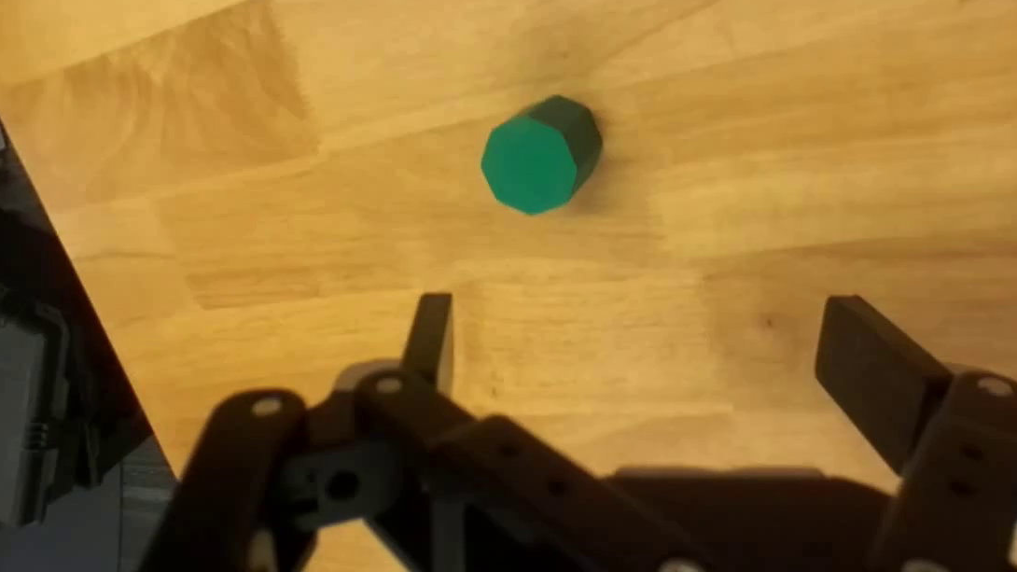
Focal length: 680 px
Measure the width of the green octagonal block from the image.
(A) 12 mm (B) 6 mm (C) 25 mm (D) 51 mm
(D)
Estimate the distance from the camera to the green octagonal block.
(A) 558 mm (B) 259 mm
(B)
